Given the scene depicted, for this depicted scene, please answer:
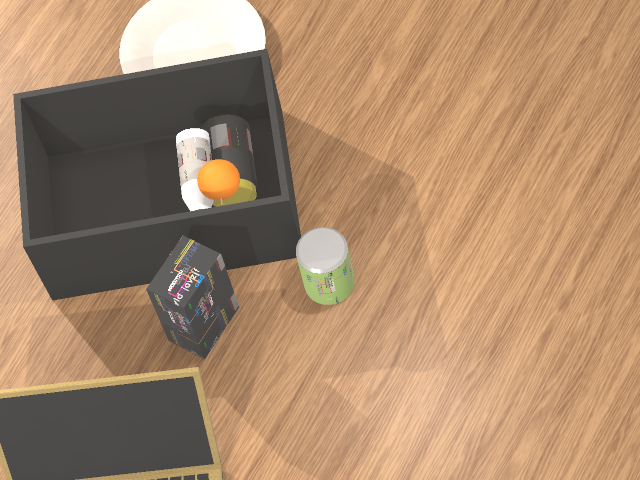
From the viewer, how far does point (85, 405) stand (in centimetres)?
245.7

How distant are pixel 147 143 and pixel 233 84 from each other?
186mm

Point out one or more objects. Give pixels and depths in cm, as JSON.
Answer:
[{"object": "can", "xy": [325, 265], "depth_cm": 255.6}, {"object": "box", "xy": [193, 297], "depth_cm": 249.5}]

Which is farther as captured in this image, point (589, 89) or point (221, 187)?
point (589, 89)

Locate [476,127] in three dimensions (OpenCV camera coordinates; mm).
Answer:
(237, -171, 2763)

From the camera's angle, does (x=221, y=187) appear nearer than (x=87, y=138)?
Yes

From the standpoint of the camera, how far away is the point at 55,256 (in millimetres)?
2591

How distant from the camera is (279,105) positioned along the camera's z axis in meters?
2.753

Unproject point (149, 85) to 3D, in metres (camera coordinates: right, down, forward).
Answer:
(-0.252, -0.228, 2.691)

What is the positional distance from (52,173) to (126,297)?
253mm

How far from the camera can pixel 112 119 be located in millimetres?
2756

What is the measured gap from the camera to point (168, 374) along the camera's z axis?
242.7 centimetres

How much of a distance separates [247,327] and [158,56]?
505 millimetres

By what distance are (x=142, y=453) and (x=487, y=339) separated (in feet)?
1.686

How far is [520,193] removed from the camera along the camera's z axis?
2701 mm

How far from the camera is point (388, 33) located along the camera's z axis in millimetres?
2862

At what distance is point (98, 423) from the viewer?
2477mm
